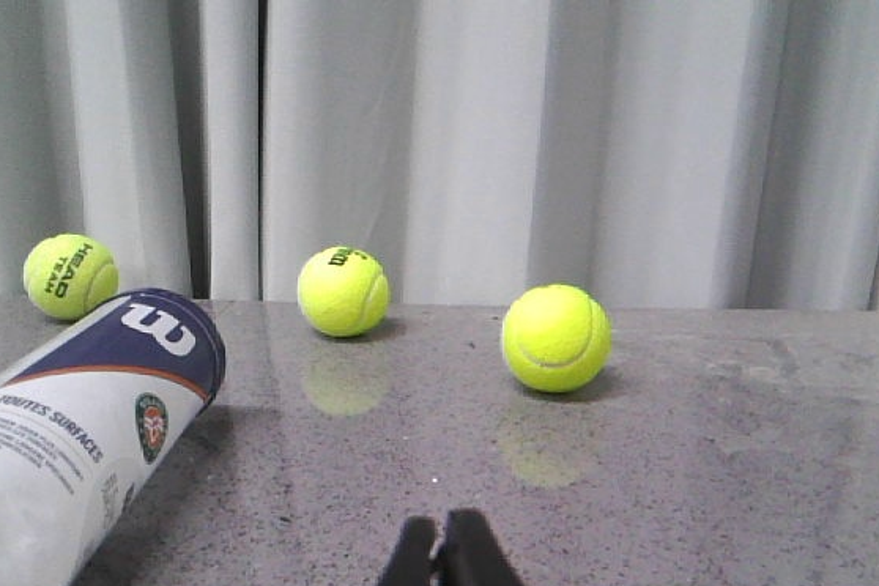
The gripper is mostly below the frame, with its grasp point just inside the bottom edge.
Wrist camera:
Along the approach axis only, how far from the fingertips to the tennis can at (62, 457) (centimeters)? 13.6
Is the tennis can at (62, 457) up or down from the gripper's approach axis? down
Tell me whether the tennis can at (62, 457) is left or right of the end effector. left
